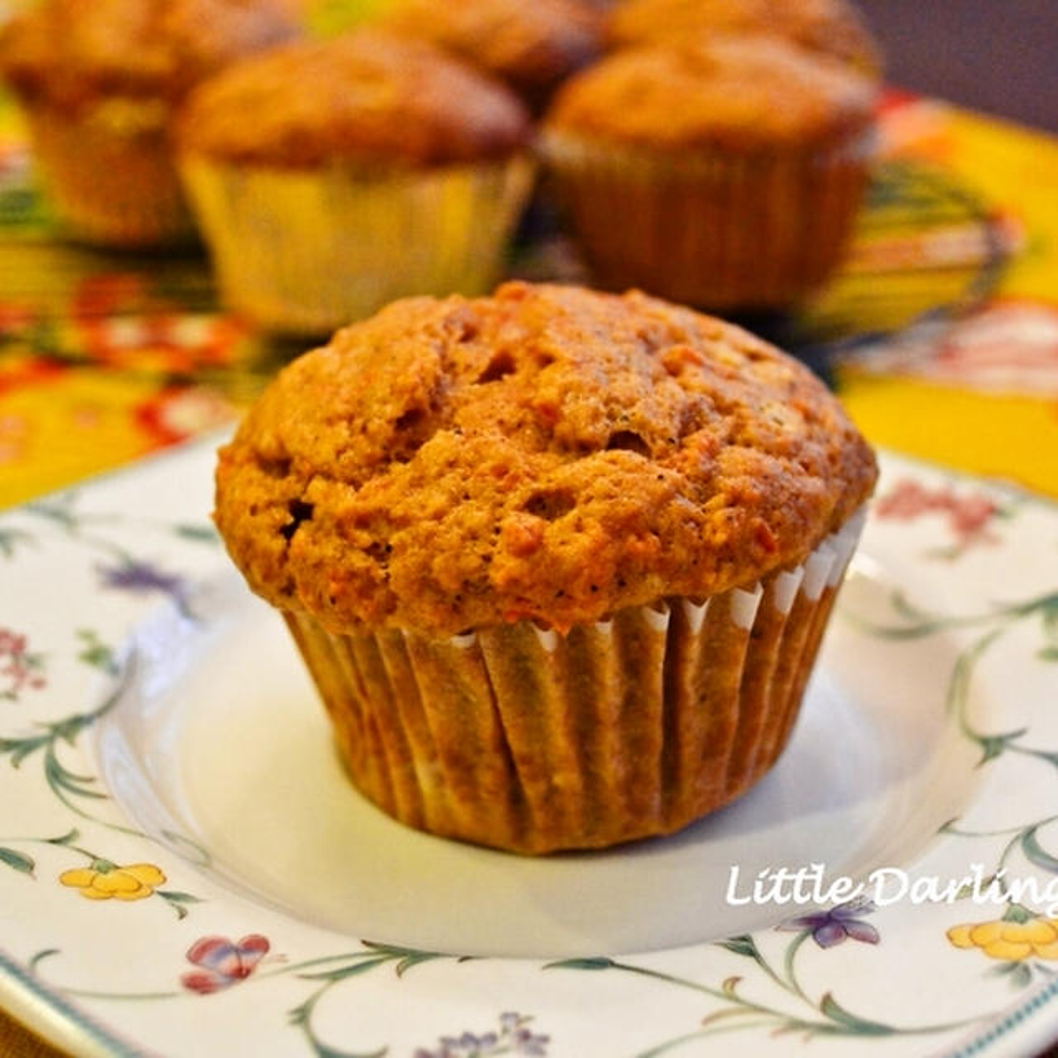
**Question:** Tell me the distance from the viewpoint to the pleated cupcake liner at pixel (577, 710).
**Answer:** approximately 24.3 centimeters

